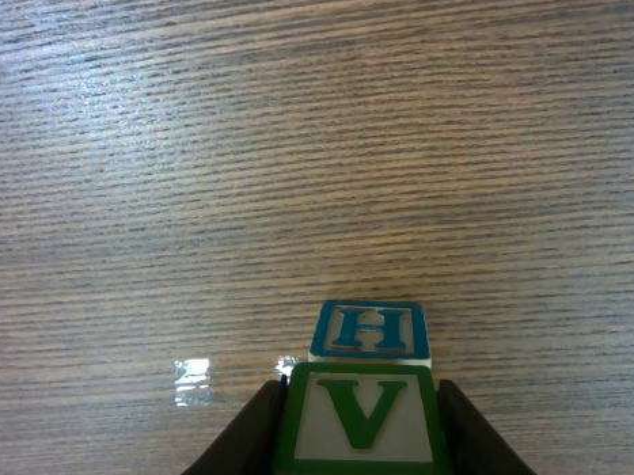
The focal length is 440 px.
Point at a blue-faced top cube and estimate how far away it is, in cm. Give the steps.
Location: (369, 330)
Edge pixels: (316, 329), (426, 335)
Apparent size = √((426 − 316)² + (335 − 329)²) = 110 px
True size ≈ 2.8 cm
Depth = focal length × true size / apparent size = 440 × 2.8 / 110 = 11.2 cm
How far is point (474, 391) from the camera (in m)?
0.144
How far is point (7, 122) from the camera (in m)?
0.119
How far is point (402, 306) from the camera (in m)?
0.124
